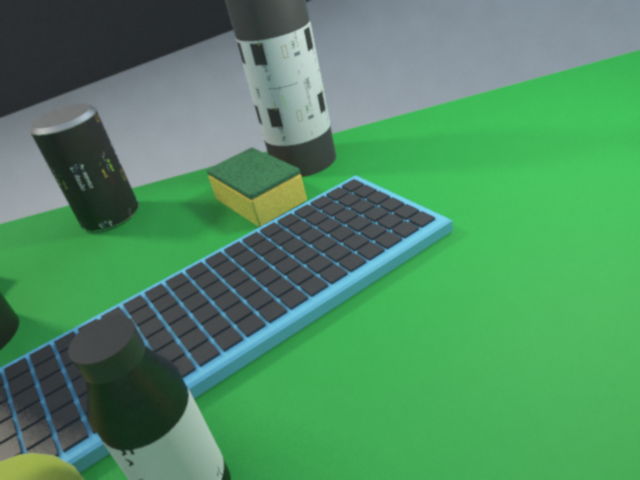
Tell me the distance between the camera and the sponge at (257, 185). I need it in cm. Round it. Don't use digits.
Fifty-two centimetres

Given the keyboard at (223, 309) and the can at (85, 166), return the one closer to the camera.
The keyboard

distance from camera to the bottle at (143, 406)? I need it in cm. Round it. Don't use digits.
Twenty-five centimetres

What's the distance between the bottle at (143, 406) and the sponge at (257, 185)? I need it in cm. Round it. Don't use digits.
Thirty centimetres

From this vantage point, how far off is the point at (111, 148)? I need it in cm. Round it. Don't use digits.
Fifty-seven centimetres

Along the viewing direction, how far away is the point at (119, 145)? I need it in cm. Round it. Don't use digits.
Two hundred fifty-two centimetres

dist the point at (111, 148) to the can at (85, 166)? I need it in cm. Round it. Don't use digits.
Four centimetres

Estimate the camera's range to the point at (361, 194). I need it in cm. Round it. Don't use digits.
Fifty-one centimetres

